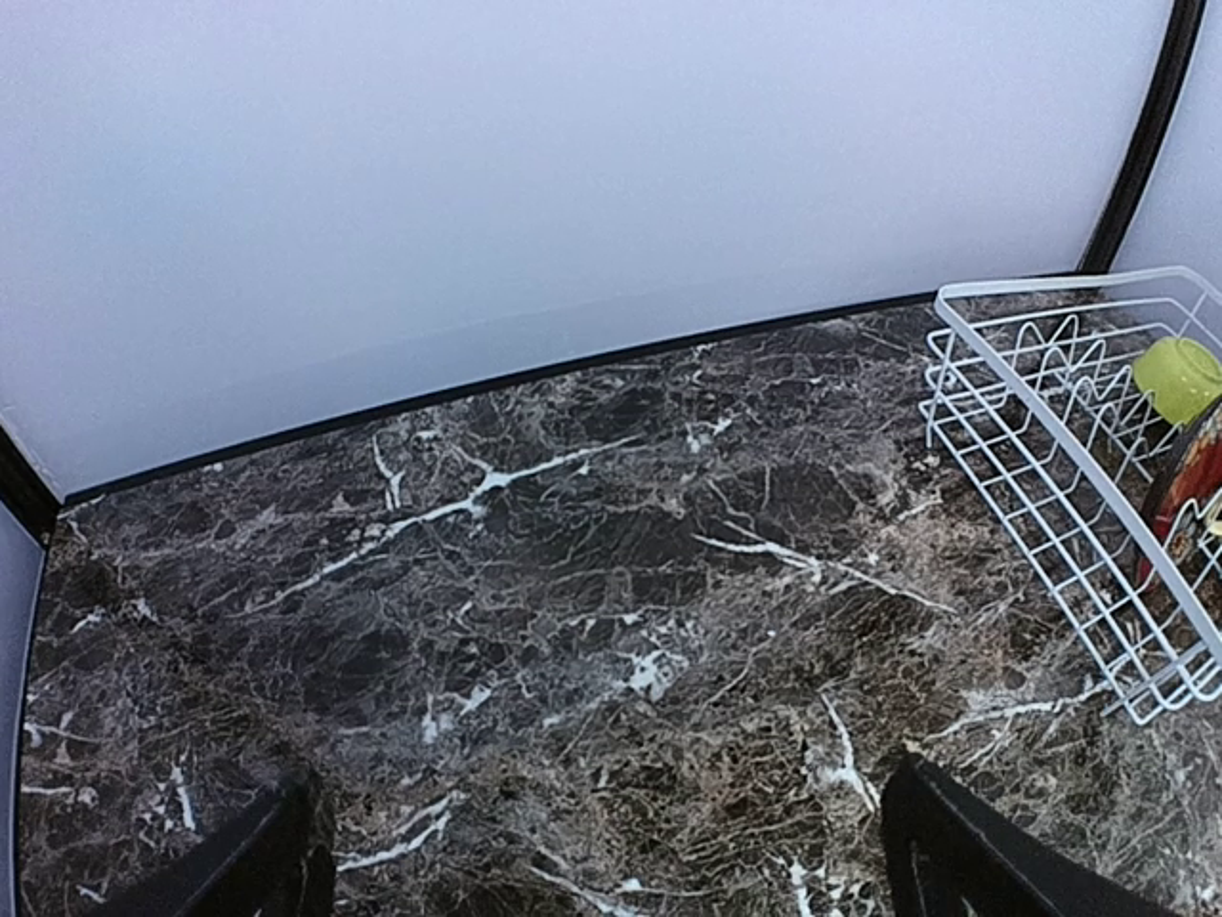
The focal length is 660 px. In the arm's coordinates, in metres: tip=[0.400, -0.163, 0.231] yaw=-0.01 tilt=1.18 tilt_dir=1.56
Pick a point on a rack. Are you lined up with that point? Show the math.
Rack: pixel (1037, 409)
Spot straight below the gripper: (601, 911)
Error right in the picture ≈ 0.244 m
Error up in the picture ≈ 0.209 m
Picture right, in the arm's axes = (cos(yaw), sin(yaw)) = (cos(-0.01), sin(-0.01)) = (1.000, -0.010)
Picture up, in the arm's axes = (-sin(yaw), cos(yaw)) = (0.010, 1.000)
Move = error right · picture right + error up · picture up = 0.244 · (1.000, -0.010) + 0.209 · (0.010, 1.000) = (0.246, 0.207) m
New position = tip + move = (0.400, -0.163) + (0.246, 0.207) = (0.646, 0.044) m
Distance to move = √(0.246² + 0.207²) = 0.322 m
Lined up (within 0.02 m)? 0.322 ≥ 0.02, so no
